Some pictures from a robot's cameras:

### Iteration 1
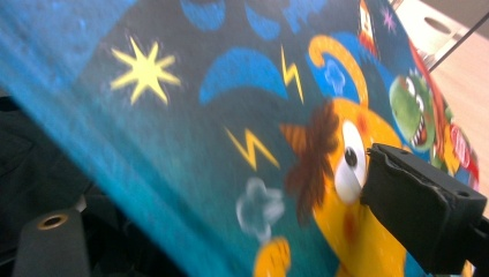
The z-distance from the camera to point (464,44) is 41.2 cm.

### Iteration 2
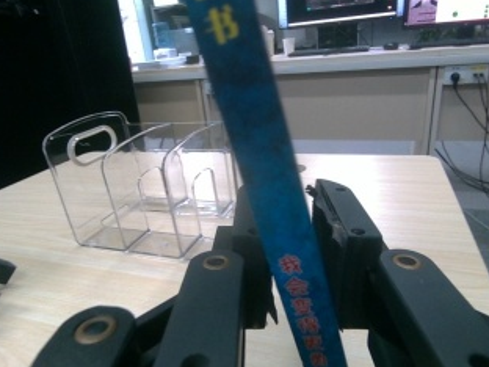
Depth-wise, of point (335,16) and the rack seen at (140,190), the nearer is the rack seen at (140,190).
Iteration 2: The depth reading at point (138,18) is 305.0 cm.
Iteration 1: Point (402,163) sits 7.6 cm from the camera.
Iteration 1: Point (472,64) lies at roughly 37.0 cm from the camera.
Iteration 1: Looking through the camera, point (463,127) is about 25.8 cm away.
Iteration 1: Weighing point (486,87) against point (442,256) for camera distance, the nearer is point (442,256).
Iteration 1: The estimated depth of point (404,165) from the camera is 7.5 cm.
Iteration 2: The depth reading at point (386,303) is 6.5 cm.
